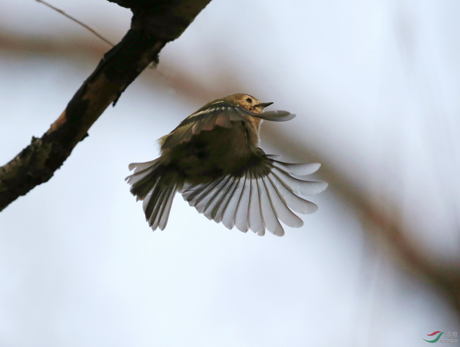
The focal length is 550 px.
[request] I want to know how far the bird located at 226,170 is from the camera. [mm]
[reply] 276 mm
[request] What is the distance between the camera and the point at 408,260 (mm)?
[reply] 337 mm
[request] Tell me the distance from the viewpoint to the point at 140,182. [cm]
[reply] 27.6 cm
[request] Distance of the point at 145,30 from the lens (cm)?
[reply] 20.4 cm
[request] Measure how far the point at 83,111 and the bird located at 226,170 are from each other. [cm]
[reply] 8.7 cm
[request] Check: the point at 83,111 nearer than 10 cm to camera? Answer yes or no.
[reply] no
